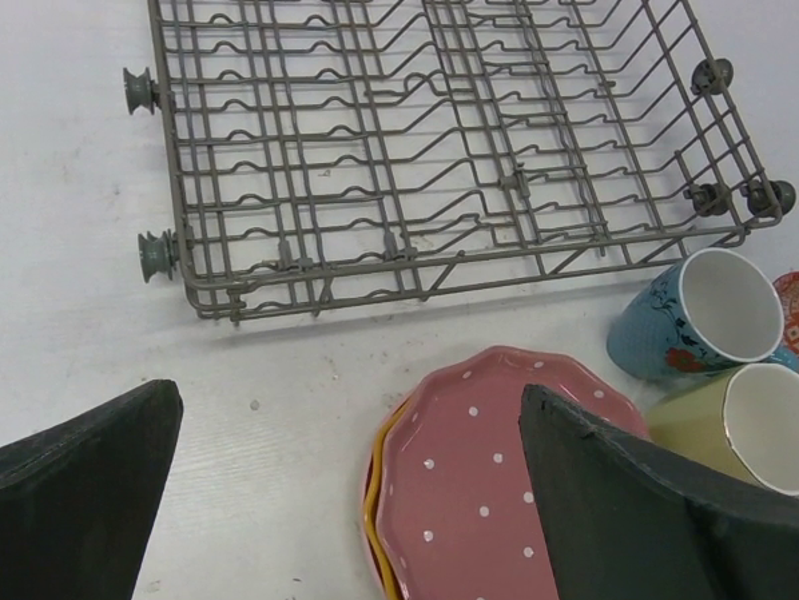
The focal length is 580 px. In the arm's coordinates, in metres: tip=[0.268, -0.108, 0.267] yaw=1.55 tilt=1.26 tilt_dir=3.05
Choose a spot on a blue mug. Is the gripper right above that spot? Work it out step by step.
Blue mug: at (676, 320)
Going straight down, the gripper lands at: (274, 487)
Offset right in the picture ≈ 0.250 m
Offset up in the picture ≈ 0.106 m
Picture right, in the arm's axes = (cos(yaw), sin(yaw)) = (cos(1.55), sin(1.55)) = (0.021, 1.000)
Picture up, in the arm's axes = (-sin(yaw), cos(yaw)) = (-1.000, 0.021)
Move = offset right × picture right + offset up × picture up = 0.250 × (0.021, 1.000) + 0.106 × (-1.000, 0.021) = (-0.101, 0.252) m
New position = tip + move = (0.268, -0.108) + (-0.101, 0.252) = (0.167, 0.144) m
Distance to move = √((-0.101)² + 0.252²) = 0.271 m
Lined up (within 0.02 m)? 0.271 ≥ 0.02, so no
